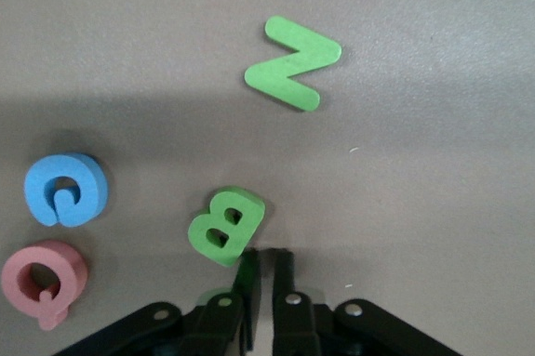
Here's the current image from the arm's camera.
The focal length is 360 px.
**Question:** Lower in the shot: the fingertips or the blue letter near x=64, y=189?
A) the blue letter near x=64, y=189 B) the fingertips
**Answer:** B)

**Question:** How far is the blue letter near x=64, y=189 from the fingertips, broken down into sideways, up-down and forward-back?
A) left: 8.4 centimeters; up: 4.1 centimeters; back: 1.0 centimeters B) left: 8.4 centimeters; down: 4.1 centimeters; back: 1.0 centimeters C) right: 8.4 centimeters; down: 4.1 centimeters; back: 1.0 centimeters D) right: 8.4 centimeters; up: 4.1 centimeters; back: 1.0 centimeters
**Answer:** A)

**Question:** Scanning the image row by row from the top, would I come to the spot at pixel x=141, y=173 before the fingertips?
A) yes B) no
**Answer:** A)

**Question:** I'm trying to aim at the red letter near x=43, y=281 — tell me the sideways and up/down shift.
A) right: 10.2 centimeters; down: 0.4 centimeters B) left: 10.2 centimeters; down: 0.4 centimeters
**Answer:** B)

